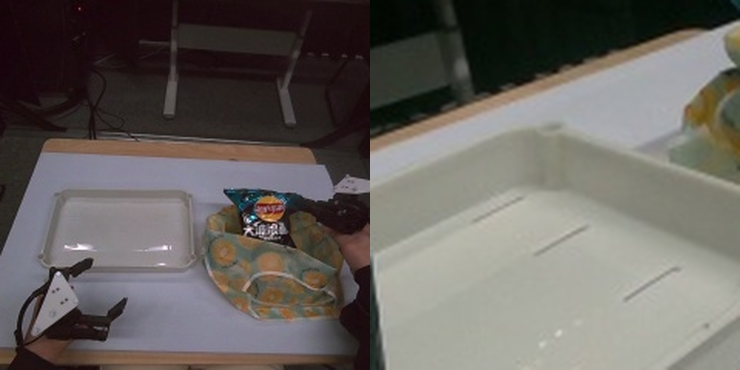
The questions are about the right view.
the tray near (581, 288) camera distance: 12.1in.
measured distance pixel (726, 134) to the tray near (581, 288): 4.0in.
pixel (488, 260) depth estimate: 13.4in.
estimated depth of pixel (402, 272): 13.5in.
